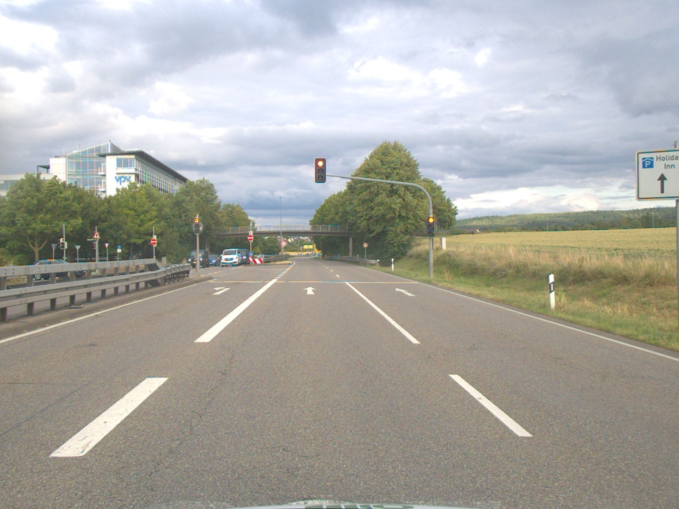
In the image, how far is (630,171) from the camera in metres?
14.7

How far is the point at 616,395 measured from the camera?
7.46 metres

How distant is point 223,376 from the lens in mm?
8319

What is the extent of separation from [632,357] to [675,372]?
127 cm

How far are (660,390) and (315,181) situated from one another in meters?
31.8

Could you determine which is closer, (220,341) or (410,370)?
(410,370)

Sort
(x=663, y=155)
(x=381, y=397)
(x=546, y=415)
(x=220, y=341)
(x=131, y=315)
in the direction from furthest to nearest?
(x=131, y=315) → (x=663, y=155) → (x=220, y=341) → (x=381, y=397) → (x=546, y=415)

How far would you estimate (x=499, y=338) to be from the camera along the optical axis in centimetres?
1234

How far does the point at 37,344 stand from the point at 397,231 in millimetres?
65083

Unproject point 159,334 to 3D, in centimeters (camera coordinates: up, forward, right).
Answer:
(-139, 1247, -330)

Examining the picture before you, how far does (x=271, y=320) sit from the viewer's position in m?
15.0

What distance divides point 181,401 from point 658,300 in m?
16.5

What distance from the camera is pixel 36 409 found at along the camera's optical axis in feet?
21.6

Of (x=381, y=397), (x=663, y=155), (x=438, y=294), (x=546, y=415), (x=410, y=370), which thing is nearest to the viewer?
(x=546, y=415)

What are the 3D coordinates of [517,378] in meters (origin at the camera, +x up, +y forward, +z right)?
(-1.44, 8.46, 2.18)

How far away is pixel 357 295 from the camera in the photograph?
23663 mm

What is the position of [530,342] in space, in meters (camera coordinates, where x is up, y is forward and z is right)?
(-1.43, 11.77, 3.25)

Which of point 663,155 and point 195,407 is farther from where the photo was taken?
point 663,155

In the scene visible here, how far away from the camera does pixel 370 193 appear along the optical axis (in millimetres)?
76428

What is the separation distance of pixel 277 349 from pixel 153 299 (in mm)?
11720

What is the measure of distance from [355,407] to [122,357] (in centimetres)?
442

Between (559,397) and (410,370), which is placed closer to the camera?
(559,397)

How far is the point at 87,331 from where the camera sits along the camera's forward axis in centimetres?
1277
